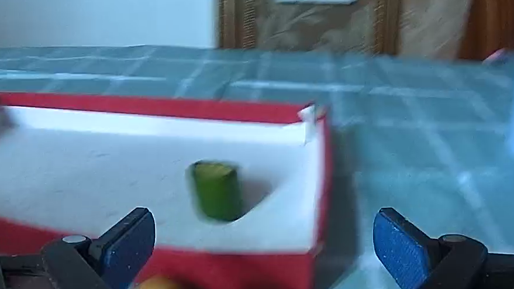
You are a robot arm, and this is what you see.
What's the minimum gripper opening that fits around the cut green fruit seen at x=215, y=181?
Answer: Roughly 2.7 cm.
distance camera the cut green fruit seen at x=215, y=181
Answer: Somewhere near 25.6 cm.
